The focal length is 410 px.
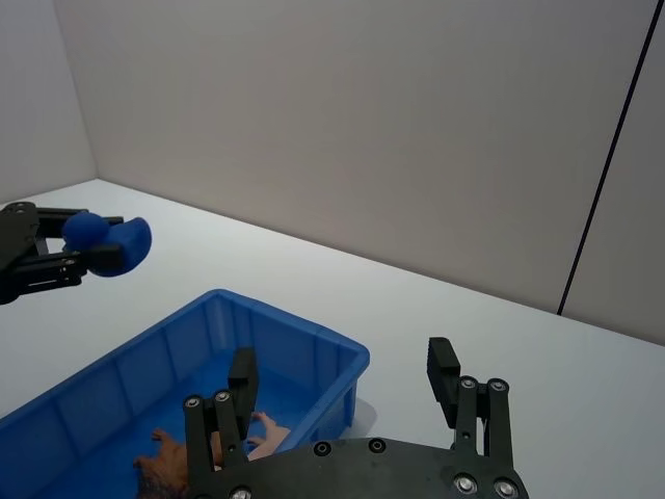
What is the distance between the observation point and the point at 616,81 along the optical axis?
380mm

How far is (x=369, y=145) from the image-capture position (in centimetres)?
54.5

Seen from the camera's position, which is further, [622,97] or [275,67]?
[275,67]

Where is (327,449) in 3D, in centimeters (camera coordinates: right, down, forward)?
(-0.1, 5.7, 11.5)

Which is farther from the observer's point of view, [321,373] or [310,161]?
[310,161]

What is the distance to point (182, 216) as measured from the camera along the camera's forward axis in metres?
0.74

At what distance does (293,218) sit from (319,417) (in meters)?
0.43

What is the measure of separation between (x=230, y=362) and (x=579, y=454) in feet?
1.04

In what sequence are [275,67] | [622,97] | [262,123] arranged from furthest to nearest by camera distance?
[262,123] → [275,67] → [622,97]

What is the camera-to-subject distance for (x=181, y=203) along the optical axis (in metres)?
0.80

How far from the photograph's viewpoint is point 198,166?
74.4cm

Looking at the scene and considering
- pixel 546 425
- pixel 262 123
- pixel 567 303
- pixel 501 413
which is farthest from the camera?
pixel 262 123

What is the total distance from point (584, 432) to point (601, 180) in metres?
0.25

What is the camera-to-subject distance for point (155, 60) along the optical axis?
69.5 centimetres

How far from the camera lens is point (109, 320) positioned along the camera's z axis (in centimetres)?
47.3

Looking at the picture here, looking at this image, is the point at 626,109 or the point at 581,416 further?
the point at 626,109

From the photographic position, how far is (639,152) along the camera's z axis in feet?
1.28

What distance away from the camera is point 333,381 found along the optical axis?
356mm

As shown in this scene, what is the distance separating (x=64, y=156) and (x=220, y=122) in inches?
17.06

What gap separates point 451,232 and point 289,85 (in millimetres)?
302

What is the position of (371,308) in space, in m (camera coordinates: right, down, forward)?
(0.049, 0.071, 0.498)

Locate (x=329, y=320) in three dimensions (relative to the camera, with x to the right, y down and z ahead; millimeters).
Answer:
(-1, 82, 477)

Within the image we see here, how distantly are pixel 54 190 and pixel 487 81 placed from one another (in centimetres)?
87.0
